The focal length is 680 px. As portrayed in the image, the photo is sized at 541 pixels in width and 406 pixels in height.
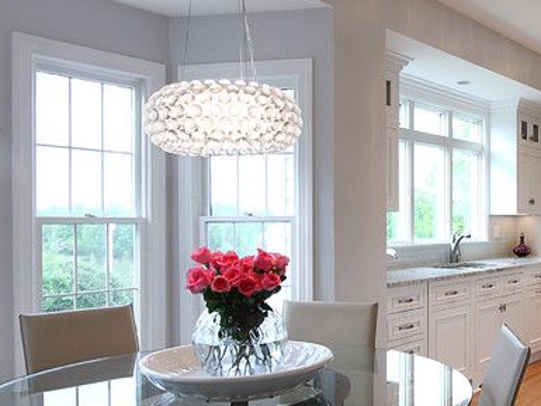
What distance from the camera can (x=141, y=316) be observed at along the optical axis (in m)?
3.89

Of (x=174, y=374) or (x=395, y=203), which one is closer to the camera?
(x=174, y=374)

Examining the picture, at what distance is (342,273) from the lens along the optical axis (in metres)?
3.60

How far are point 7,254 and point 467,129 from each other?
418cm

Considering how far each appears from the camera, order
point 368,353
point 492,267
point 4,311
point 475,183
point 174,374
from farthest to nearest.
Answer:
1. point 475,183
2. point 492,267
3. point 4,311
4. point 368,353
5. point 174,374

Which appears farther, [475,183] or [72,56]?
[475,183]

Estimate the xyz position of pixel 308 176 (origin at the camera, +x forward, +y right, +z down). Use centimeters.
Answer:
(362, 22, -14)

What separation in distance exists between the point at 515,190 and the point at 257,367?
15.1 feet

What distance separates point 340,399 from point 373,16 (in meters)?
2.50

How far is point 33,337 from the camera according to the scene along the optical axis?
2.83 meters

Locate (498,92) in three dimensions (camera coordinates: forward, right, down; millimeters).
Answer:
(5738, 1993, -977)

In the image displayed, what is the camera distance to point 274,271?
205 centimetres

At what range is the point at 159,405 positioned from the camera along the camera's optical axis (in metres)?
2.03

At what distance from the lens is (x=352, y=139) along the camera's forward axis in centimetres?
367

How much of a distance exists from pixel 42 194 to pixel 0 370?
0.83 meters

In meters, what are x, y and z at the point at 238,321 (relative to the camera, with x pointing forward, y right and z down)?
(2.05, -0.08, 0.35)

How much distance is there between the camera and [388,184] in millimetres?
4064

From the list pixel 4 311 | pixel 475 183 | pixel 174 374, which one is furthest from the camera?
pixel 475 183

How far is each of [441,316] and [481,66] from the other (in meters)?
1.86

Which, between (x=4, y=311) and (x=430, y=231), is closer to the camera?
(x=4, y=311)

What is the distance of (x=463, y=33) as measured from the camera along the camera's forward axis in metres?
4.61

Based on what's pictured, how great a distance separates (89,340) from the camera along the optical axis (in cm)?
294

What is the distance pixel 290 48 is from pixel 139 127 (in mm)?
946
